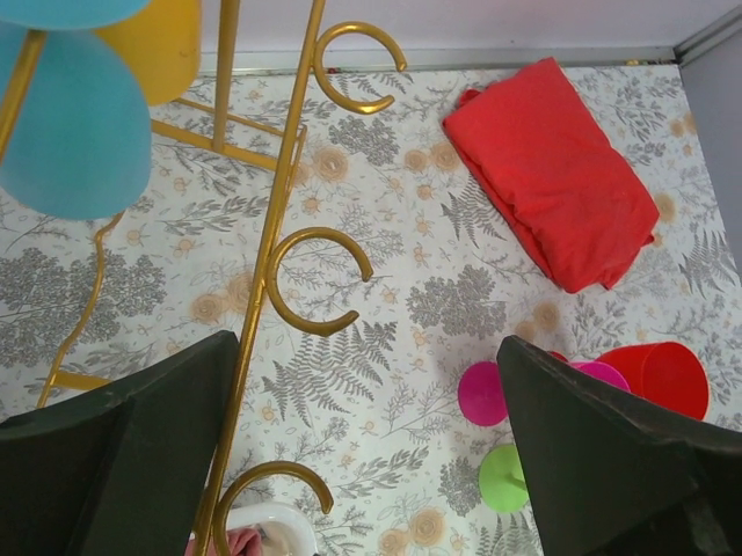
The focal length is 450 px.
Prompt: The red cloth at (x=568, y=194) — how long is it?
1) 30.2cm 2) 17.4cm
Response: 1) 30.2cm

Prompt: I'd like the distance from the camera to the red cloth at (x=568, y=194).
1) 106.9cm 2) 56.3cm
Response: 2) 56.3cm

